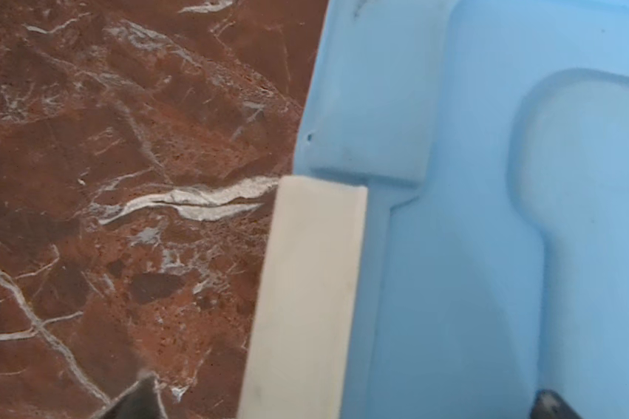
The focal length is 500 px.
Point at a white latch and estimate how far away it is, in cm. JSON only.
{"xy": [301, 349], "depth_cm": 9.0}
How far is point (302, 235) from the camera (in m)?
0.095
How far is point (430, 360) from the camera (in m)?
0.099
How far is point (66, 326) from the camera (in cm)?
25.7
